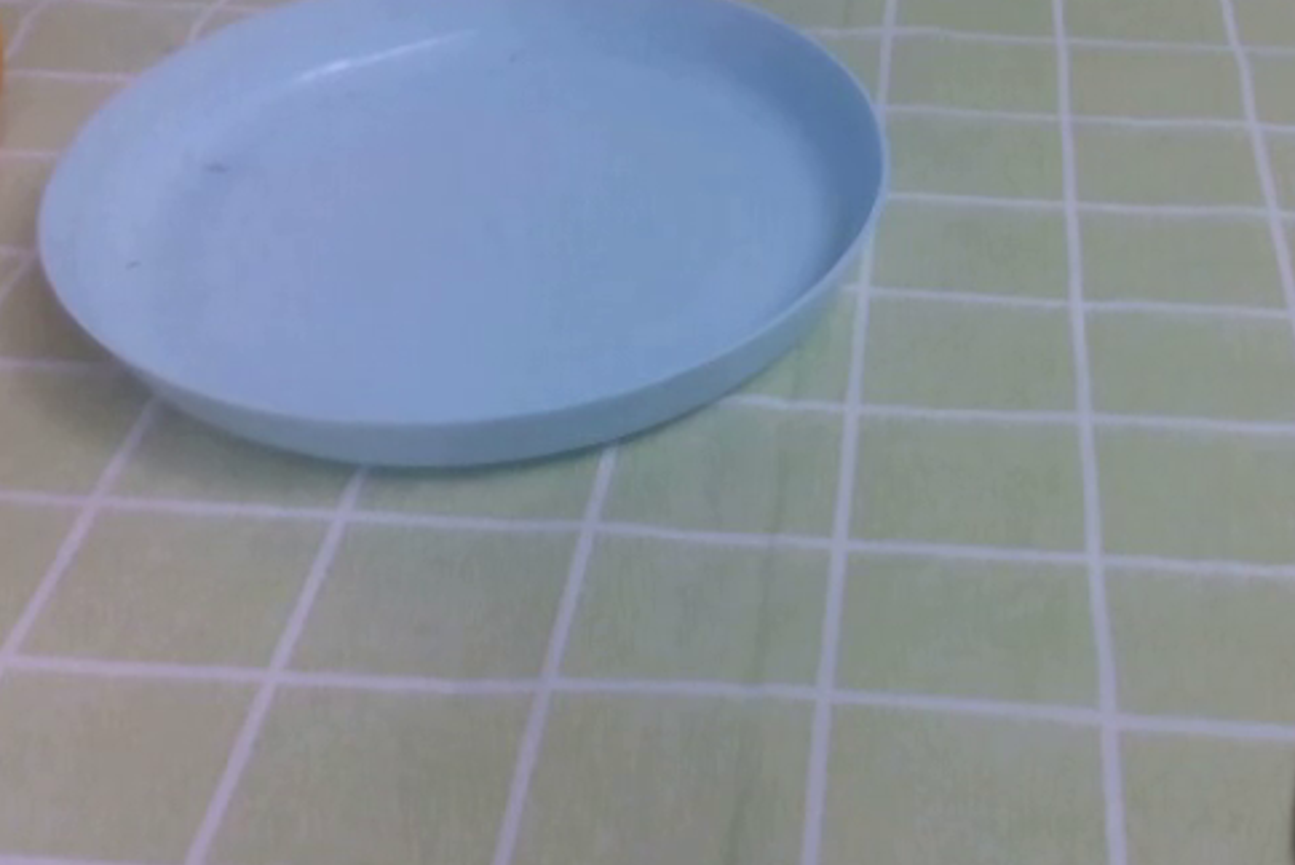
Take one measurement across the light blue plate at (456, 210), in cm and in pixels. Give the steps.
Actual span ≈ 17.8 cm
Edges: (38, 233), (875, 205)
Span in pixels = √((875 - 38)² + (233 - 205)²) = 837 px
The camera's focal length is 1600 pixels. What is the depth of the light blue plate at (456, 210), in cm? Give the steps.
Distance from the camera = focal length · actual span / span in pixels = 1600 · 17.8 / 837 = 34.0 cm
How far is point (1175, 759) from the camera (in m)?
0.271
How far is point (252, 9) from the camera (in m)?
0.446
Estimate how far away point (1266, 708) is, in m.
0.280
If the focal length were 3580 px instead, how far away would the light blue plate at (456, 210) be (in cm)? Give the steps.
Distance from the camera = focal length · actual span / span in pixels = 3580 · 17.8 / 837 = 76.1 cm
